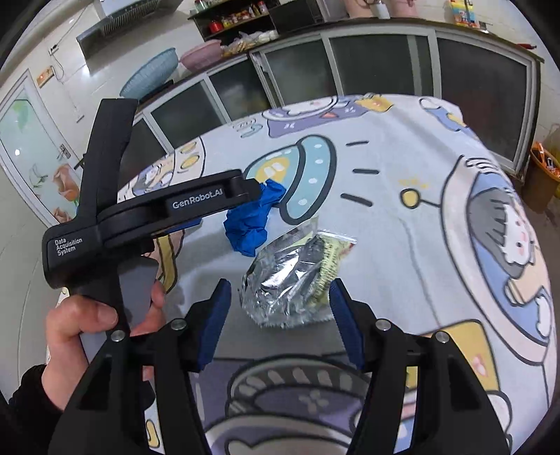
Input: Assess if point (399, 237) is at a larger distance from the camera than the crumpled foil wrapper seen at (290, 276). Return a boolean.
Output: True
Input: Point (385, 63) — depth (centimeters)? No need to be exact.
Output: 70 cm
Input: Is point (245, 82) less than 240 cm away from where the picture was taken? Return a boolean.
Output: True
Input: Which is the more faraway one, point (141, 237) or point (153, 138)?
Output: Point (153, 138)
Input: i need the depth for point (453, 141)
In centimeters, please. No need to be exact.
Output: 20 cm
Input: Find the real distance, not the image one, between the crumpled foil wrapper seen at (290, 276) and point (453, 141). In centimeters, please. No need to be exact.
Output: 28 cm
